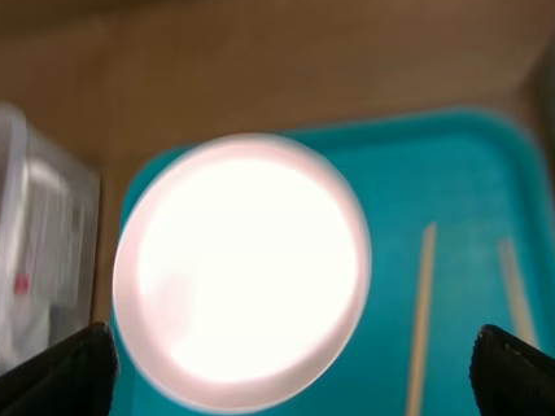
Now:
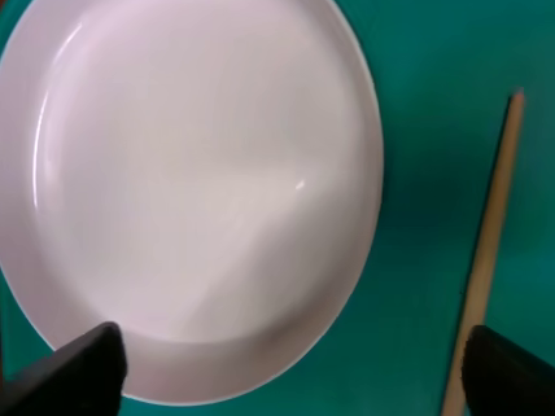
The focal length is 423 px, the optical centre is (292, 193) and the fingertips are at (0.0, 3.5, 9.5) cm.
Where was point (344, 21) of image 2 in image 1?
[350, 189]
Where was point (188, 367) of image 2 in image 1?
[238, 391]
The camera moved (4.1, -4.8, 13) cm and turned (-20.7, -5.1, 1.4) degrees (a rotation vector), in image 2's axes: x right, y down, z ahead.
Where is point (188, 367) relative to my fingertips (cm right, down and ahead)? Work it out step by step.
In image 1: (238, 391)
Lens distortion: small
With the camera's turn undone = (238, 391) rotated by (20.7, 5.1, -1.4) degrees = (282, 225)
Parallax in y = 225 - 367 = -142 px
Pixels from centre = 225 - 193 = 32 px
Depth = (focal length * move down - pixels from centre * move ahead) / parallax = (423 * (-4.8) - 32 * 13) / (-142) = (-2030.4 - 416) / (-142) = -2446.4 / (-142) = 17.2 cm
Right of the camera = (x - centre x) * depth / focal length = (188 - 292) * 17.2 / 423 = -4.2 cm
Down from the camera = (y - centre y) * depth / focal length = (367 - 193) * 17.2 / 423 = 7.1 cm
Offset = (right, down, depth) - fingertips = (-4.2, 7.1, 17.2) - (0.0, 3.5, 9.5) = (-4.2, 3.6, 7.7) cm
Between the fingers? no
